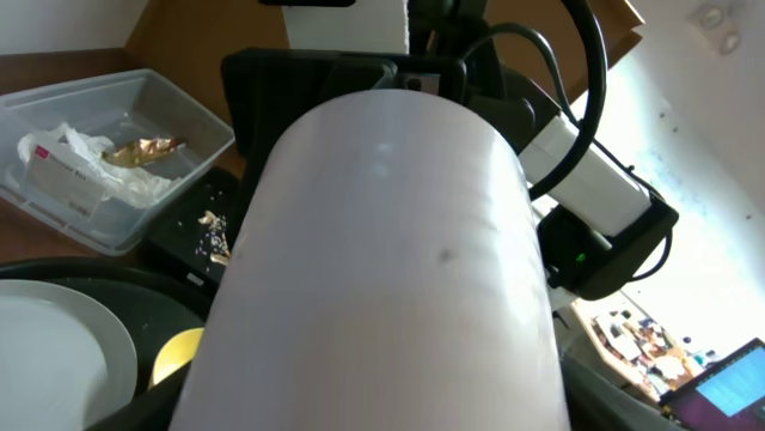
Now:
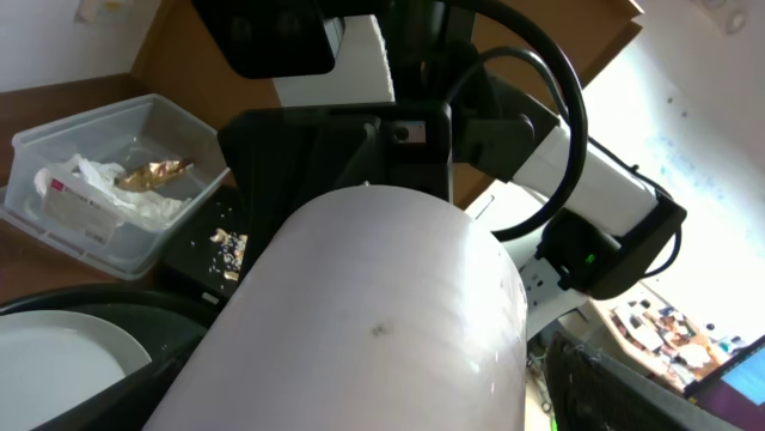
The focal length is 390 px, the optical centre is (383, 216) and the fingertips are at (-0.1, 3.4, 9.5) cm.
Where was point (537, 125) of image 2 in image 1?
[538, 112]
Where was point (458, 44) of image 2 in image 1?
[470, 18]
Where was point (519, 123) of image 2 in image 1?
[521, 107]
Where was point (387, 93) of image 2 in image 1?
[403, 45]
